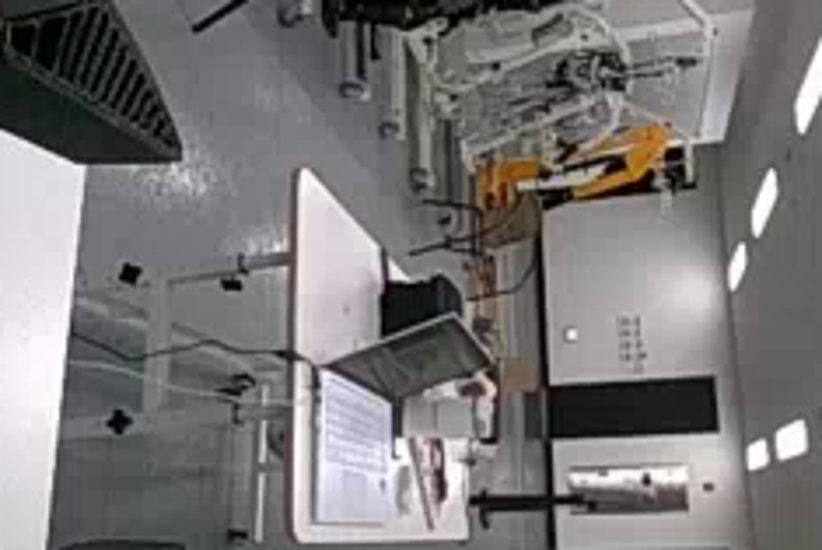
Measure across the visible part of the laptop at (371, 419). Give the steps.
Actual size ≈ 34.4 cm
Edges: (314, 510), (435, 321)
Size in pixels = √((435 - 314)² + (510 - 321)²) = 224 px
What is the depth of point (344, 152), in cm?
348.5
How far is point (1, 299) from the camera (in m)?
0.530
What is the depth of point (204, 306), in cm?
230.4
